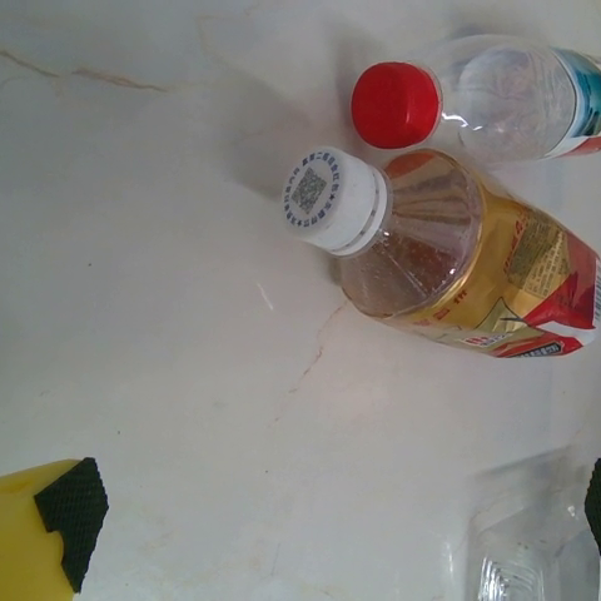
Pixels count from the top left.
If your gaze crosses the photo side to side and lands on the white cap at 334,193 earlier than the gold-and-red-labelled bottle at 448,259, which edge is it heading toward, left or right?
right
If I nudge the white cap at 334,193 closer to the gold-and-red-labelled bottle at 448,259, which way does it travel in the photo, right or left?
right
